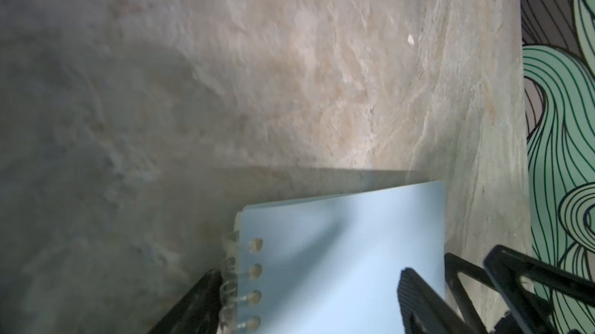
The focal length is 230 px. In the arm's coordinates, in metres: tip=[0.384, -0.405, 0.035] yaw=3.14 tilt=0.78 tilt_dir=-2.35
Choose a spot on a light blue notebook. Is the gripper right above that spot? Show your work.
Light blue notebook: at (341, 244)
Going straight down, the gripper lands at: (289, 261)
Gap right in the image ≈ 0.034 m
Gap up in the image ≈ 0.001 m
Image right, in the arm's axes = (cos(yaw), sin(yaw)) = (cos(3.14), sin(3.14)) = (-1.000, 0.002)
Image up, in the arm's axes = (-sin(yaw), cos(yaw)) = (-0.002, -1.000)
Move = gap right × image right + gap up × image up = 0.034 × (-1.000, 0.002) + 0.001 × (-0.002, -1.000) = (-0.034, -0.001) m
Target = tip + move = (0.384, -0.405) + (-0.034, -0.001) = (0.350, -0.406) m
Length of the move = √((-0.034)² + (-0.001)²) = 0.034 m
Lined up (within 0.02 m)? 0.034 ≥ 0.02, so no
